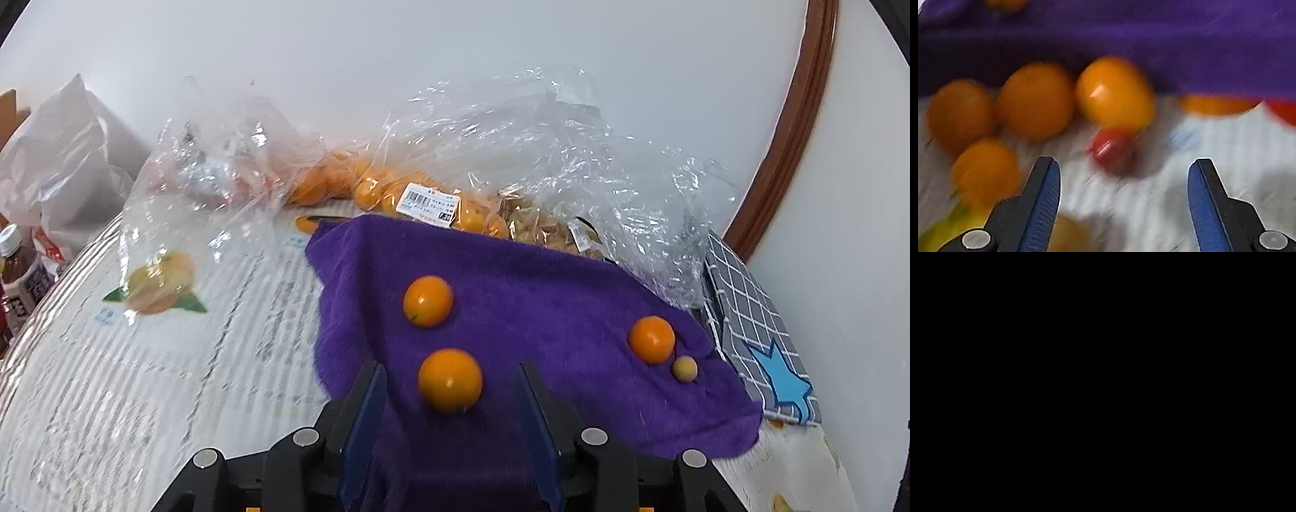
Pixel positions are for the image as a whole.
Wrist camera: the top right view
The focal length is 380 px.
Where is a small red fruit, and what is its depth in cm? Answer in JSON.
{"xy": [1112, 149], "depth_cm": 15.7}
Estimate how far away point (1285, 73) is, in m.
0.164
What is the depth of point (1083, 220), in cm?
15.7
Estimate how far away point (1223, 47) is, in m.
0.166
